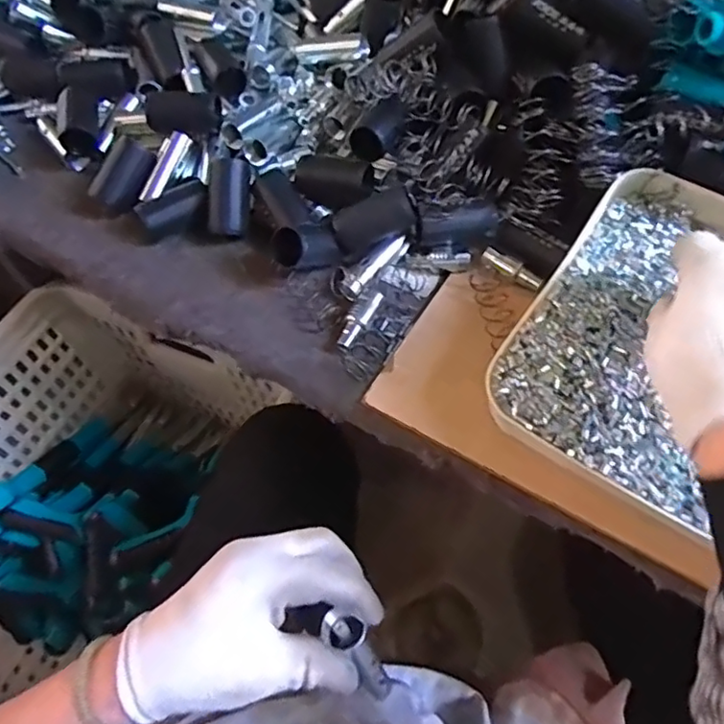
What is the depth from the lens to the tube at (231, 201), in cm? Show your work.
Edge pixels: (229, 156), (229, 238)
Real size parallel to the image plane ≈ 7.0 cm
Size in pixels = 238 - 156 = 82 px
Focal length ≈ 590 px
Distance from the camera = focal length · real size / size in pixels = 590 · 7.0 / 82 = 50.4 cm
